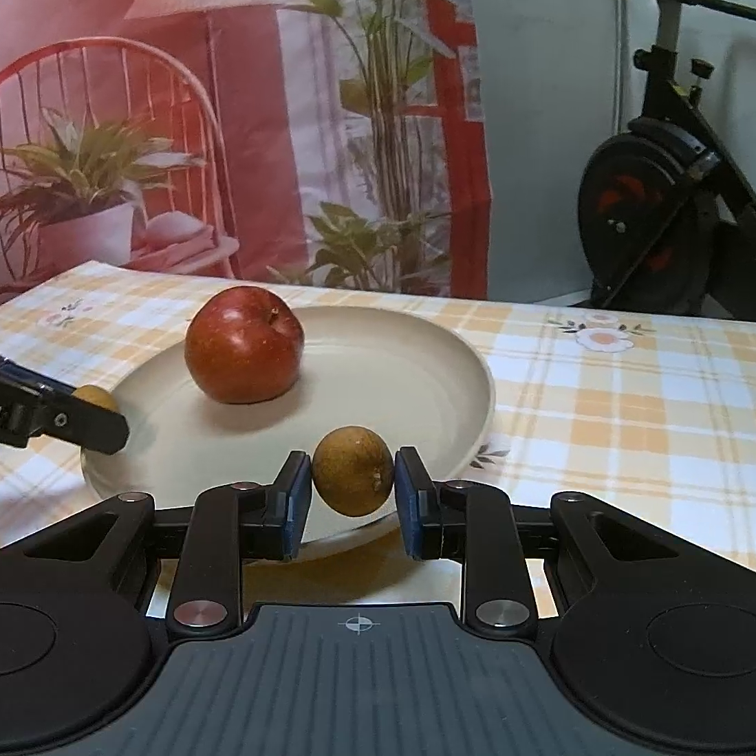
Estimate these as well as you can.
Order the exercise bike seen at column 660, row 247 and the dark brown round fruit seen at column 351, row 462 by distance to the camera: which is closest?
the dark brown round fruit
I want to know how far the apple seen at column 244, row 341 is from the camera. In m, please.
around 0.246 m
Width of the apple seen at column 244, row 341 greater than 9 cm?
no
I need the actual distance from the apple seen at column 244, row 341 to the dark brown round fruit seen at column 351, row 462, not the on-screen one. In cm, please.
around 12.6 cm
